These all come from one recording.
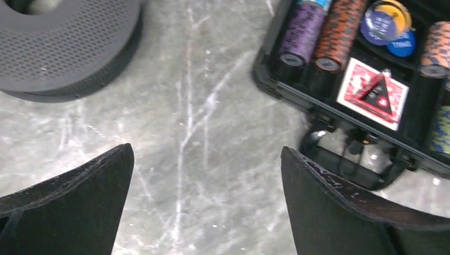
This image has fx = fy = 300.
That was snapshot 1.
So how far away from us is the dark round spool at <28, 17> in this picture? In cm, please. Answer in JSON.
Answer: {"estimate_cm": 26.7}
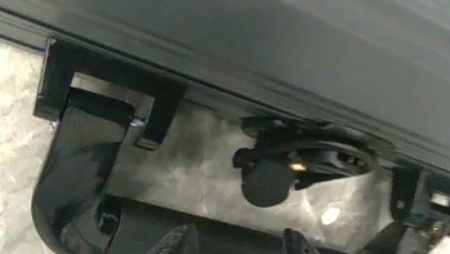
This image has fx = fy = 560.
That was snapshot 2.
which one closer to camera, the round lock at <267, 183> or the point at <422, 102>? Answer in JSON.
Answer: {"estimate": "point at <422, 102>"}
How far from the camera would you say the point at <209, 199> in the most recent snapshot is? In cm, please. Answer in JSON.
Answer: {"estimate_cm": 20.1}
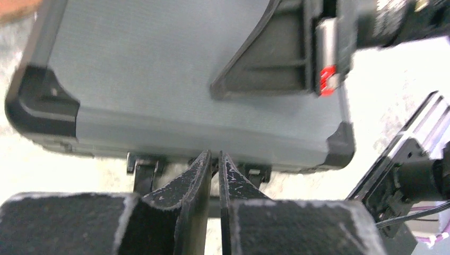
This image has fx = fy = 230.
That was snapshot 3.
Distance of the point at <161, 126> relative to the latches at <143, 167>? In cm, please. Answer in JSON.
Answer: {"estimate_cm": 6.6}
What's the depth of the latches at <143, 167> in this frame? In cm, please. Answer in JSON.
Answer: {"estimate_cm": 22.6}
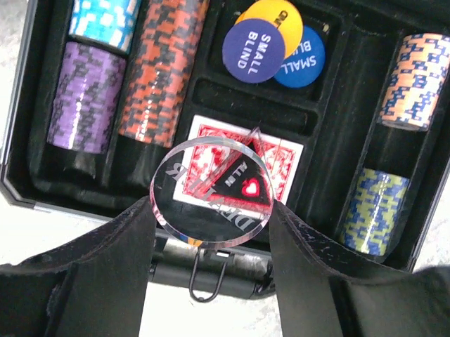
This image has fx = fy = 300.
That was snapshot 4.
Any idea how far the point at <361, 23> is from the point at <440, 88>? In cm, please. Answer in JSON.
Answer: {"estimate_cm": 8.0}
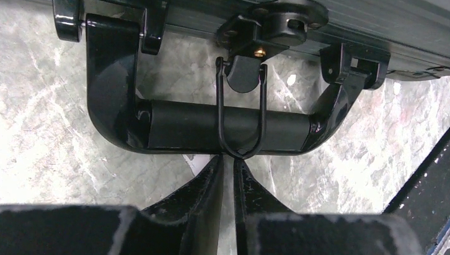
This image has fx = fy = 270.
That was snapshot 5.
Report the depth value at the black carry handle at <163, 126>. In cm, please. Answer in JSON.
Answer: {"estimate_cm": 12.1}
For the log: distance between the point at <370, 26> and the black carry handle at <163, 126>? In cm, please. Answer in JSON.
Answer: {"estimate_cm": 9.8}
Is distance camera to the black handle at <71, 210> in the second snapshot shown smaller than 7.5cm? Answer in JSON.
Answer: {"estimate": false}
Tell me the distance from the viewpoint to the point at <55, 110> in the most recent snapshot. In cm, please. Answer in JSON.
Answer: {"estimate_cm": 12.5}
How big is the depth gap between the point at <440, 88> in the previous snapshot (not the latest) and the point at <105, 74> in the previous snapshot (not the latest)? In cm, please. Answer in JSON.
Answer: {"estimate_cm": 3.1}
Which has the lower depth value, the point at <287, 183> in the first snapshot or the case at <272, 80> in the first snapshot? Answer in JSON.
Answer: {"estimate": "point at <287, 183> in the first snapshot"}
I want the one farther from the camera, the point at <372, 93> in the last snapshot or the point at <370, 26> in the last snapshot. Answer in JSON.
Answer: {"estimate": "point at <372, 93> in the last snapshot"}
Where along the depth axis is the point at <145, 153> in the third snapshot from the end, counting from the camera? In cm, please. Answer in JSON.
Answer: {"estimate_cm": 21.1}
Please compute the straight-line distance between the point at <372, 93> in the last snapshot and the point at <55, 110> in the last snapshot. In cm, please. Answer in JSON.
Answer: {"estimate_cm": 20.8}
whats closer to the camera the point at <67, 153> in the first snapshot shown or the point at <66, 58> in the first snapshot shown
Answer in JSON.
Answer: {"estimate": "point at <66, 58> in the first snapshot shown"}
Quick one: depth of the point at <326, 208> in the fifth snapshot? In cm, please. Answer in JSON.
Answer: {"estimate_cm": 18.6}
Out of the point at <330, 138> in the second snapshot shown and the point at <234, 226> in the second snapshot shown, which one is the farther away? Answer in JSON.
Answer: {"estimate": "point at <234, 226> in the second snapshot shown"}
